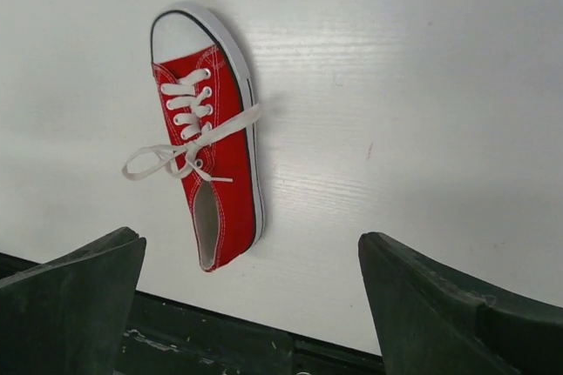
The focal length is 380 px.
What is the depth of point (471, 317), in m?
0.07
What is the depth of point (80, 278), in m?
0.10
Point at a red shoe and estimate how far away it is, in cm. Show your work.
Position in the image: (200, 69)
Opposite edges: (185, 2), (193, 226)
Size in the image = √((193 − 185)² + (226 − 2)²) = 224 px
Real size ≈ 20.9 cm
Distance = focal length × real size ÷ size in the image = 380 × 20.9 ÷ 224 = 35.5 cm
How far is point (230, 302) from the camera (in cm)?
44.6
